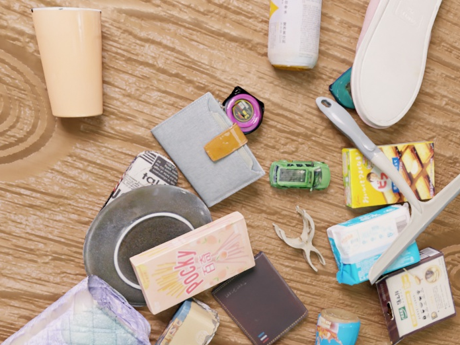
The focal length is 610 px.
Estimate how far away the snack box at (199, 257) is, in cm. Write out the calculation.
Edge pixels: (140, 287), (249, 239)
Real size: about 15.9 cm
Size in the image = sqrt((249 - 140)^2 + (287 - 239)^2) = 119 px
Distance = focal length * real size / size in the image = 610 * 15.9 / 119 = 81.5 cm
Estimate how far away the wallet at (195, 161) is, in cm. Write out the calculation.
Edge pixels: (179, 110), (235, 193)
Real size: about 13.1 cm
Size in the image = sqrt((235 - 179)^2 + (193 - 110)^2) = 100 px
Distance = focal length * real size / size in the image = 610 * 13.1 / 100 = 79.9 cm
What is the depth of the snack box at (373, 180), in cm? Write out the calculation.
Edge pixels: (343, 179), (434, 170)
Real size: about 13.7 cm
Size in the image = sqrt((434 - 343)^2 + (179 - 170)^2) = 91 px
Distance = focal length * real size / size in the image = 610 * 13.7 / 91 = 91.8 cm
